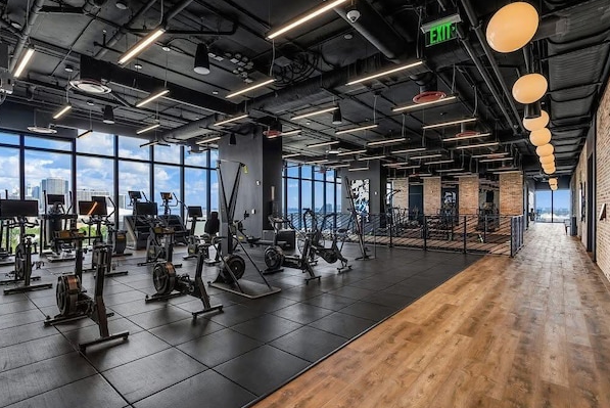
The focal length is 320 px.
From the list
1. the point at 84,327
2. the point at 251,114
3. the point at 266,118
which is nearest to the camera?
the point at 84,327

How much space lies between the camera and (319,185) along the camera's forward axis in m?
20.8

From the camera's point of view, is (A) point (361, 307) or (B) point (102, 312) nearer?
(B) point (102, 312)

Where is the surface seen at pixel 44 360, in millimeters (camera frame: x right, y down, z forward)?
(-2340, 1405, 2858)

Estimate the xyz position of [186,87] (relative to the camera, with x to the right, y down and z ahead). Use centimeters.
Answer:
(-306, -301, 834)

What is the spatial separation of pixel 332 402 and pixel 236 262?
3.66 metres

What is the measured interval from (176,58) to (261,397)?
21.9ft

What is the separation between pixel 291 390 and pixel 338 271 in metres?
4.37

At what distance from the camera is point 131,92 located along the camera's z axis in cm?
882

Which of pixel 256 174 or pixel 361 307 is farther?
pixel 256 174

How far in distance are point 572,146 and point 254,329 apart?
1334 centimetres

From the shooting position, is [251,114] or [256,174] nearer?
[251,114]

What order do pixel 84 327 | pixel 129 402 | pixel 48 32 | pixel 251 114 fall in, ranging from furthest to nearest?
pixel 251 114
pixel 48 32
pixel 84 327
pixel 129 402

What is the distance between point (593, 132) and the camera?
25.0ft

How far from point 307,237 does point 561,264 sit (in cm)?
606

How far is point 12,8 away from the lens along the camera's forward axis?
5007mm

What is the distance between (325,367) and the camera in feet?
8.95

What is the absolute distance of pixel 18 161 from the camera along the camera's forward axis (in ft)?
31.8

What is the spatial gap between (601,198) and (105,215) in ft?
36.9

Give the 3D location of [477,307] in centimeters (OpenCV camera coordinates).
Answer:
(234, 140, 432)

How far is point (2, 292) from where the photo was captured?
16.4ft

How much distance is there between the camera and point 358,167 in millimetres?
17890

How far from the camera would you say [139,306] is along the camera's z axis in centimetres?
441
